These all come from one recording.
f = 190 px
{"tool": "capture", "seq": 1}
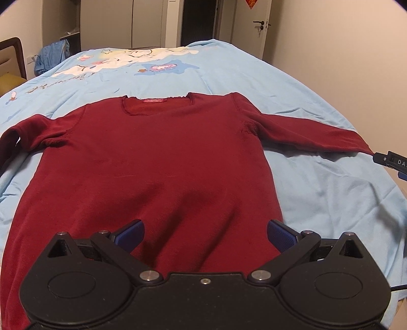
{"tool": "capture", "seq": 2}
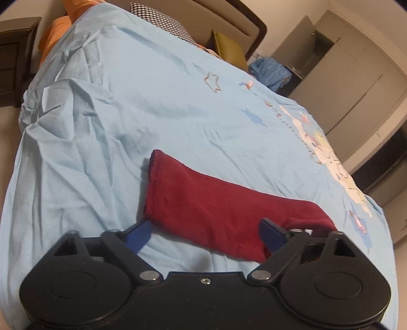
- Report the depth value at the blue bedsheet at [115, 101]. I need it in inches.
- 7.1 inches
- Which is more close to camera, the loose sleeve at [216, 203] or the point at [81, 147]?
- the point at [81, 147]
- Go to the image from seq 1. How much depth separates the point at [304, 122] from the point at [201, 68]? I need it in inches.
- 12.8 inches
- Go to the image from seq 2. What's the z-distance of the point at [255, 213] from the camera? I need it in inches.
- 9.9 inches
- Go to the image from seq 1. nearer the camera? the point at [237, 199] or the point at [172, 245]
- the point at [172, 245]
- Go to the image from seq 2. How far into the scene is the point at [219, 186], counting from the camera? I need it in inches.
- 9.9 inches
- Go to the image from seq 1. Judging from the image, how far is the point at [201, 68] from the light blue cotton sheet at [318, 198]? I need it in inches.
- 28.0 inches
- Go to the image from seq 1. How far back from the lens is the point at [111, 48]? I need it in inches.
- 50.1 inches
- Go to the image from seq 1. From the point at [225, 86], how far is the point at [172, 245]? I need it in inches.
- 21.1 inches
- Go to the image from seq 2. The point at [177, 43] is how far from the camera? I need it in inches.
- 18.2 inches
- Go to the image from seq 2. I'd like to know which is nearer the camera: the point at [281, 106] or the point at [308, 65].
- the point at [281, 106]
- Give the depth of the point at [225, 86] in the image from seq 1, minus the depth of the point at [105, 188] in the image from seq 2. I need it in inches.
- 16.5 inches
